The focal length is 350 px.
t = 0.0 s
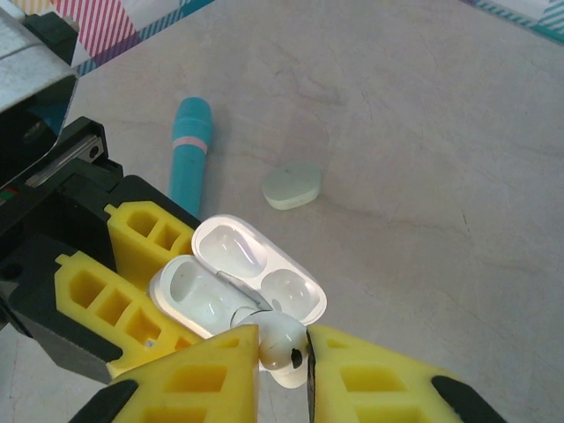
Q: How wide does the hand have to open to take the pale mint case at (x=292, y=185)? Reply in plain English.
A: 4.2 cm, roughly.
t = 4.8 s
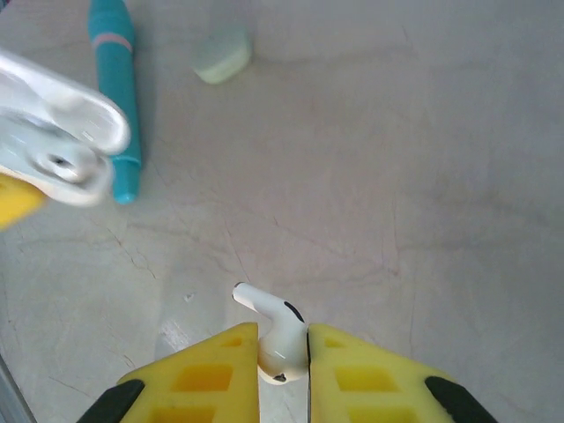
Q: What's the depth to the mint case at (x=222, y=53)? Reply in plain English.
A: 31.0 cm or so.
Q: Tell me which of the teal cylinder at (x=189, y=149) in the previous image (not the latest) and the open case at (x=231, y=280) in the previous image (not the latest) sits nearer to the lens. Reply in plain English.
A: The open case is closer.
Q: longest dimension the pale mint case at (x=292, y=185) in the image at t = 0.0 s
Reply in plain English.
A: Around 5.9 cm, longest side.
